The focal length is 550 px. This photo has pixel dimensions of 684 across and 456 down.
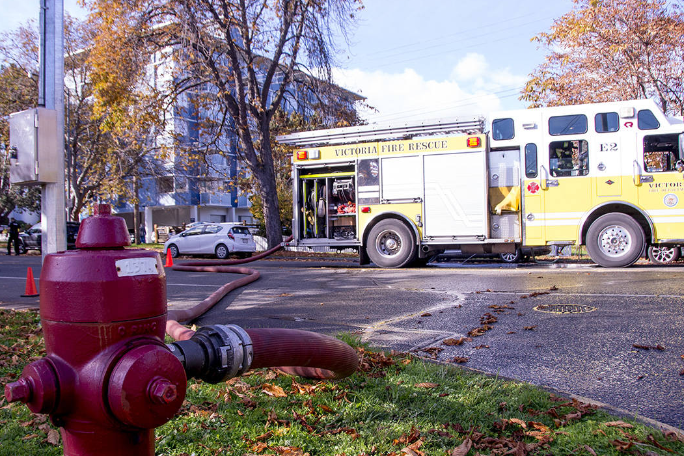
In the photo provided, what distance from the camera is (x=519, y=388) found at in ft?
11.6

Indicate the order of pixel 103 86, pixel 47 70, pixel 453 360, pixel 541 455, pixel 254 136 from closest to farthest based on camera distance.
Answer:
pixel 541 455 → pixel 453 360 → pixel 47 70 → pixel 103 86 → pixel 254 136

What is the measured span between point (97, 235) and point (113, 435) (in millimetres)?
631

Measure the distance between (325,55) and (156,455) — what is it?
19.9m

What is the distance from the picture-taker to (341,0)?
67.9 ft

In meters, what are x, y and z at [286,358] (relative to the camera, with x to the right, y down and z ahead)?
(-0.27, 0.62, 2.62)

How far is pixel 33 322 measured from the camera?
6261 mm

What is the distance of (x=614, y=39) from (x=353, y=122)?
31.6ft

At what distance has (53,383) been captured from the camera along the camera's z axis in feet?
5.35

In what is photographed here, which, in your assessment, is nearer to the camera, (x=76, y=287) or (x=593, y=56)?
(x=76, y=287)

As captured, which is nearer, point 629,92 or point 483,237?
point 483,237

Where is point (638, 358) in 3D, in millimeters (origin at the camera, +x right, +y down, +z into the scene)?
(2318, 1018, 4349)

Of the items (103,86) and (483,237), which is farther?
(103,86)

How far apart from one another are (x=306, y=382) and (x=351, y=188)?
1136 cm

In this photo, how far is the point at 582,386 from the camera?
3751 millimetres

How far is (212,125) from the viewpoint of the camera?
2224 cm

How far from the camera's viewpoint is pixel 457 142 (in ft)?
44.0

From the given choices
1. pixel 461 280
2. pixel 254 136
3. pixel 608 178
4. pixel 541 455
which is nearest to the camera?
pixel 541 455

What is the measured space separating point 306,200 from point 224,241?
7.57m

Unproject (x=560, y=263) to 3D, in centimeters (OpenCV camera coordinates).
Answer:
(551, 89, 1406)

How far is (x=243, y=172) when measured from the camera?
100ft

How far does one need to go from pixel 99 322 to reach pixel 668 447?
8.42 ft

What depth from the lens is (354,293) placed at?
28.4 ft
